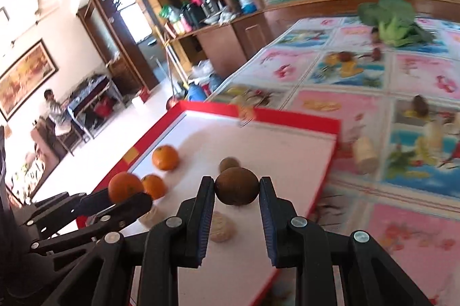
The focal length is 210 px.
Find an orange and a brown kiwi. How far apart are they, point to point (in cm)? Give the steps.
Orange: pixel (166, 159), depth ~ 24.7 cm
Brown kiwi: pixel (237, 186), depth ~ 11.5 cm
Offset across the image ~ 8.8 cm
Depth offset = 24.7 - 11.5 = 13.2 cm
Straight-line distance = sqrt(offset across the image**2 + depth offset**2) = sqrt(8.8**2 + 13.2**2) = 15.9 cm
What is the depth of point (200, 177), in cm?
23.4
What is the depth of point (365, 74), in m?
0.274
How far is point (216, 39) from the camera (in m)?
1.540
